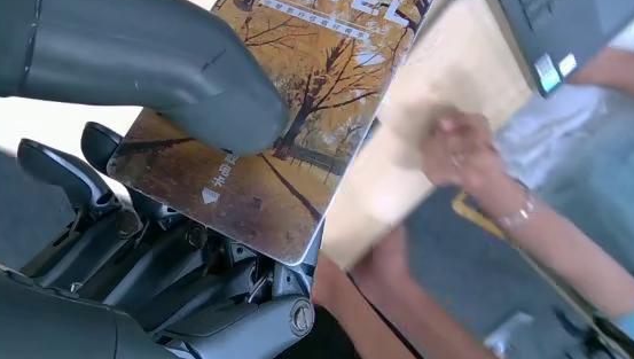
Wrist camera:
In the real scene, pixel (358, 248) and pixel (76, 124) are separated by 36.4 cm, point to point.
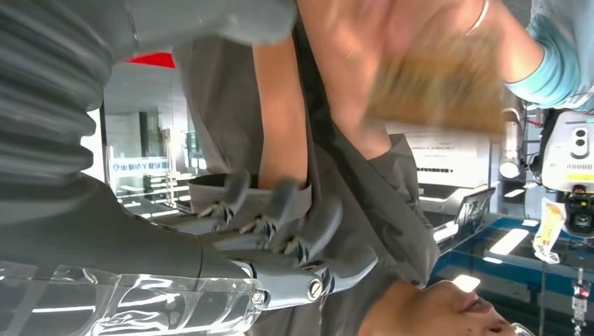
In the real scene, pixel (522, 153) and pixel (576, 229) are separated by 37.7 cm, point to point.
